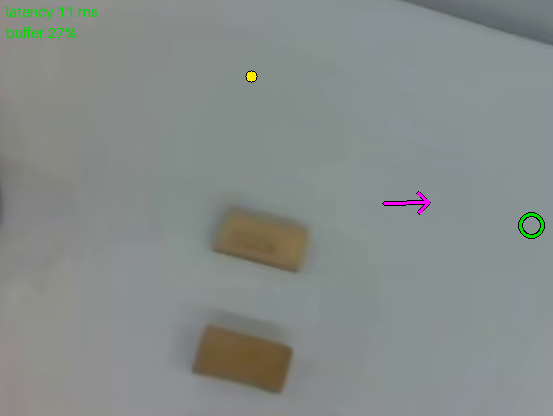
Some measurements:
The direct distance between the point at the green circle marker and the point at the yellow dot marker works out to 24.2 cm.
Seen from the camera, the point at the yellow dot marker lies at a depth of 68.8 cm.
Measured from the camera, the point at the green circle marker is 68.4 cm away.
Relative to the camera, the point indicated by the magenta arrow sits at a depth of 67.8 cm.
